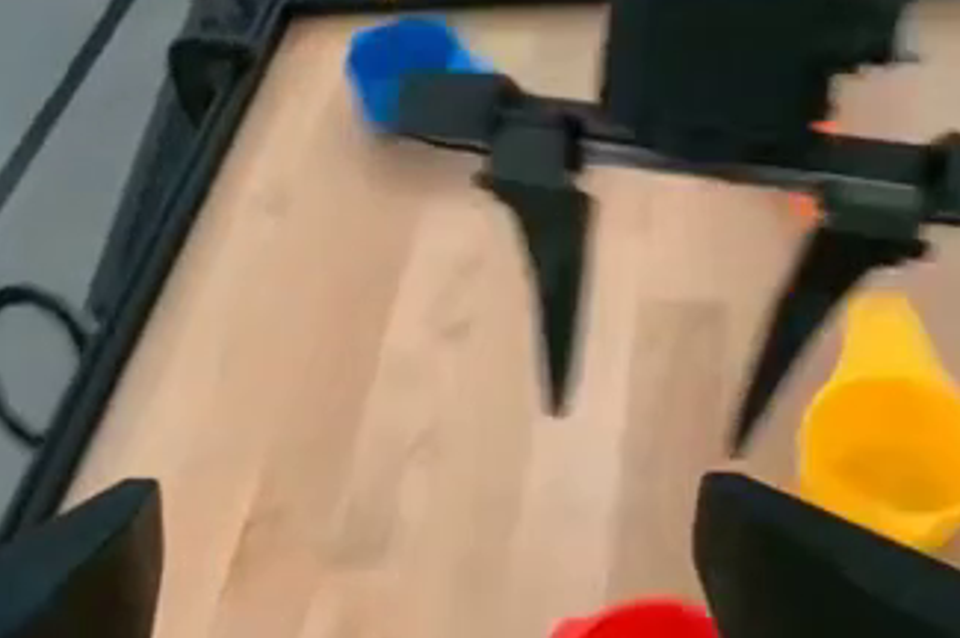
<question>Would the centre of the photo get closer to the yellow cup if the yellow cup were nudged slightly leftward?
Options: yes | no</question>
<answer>yes</answer>
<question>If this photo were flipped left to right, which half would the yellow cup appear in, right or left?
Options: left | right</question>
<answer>left</answer>
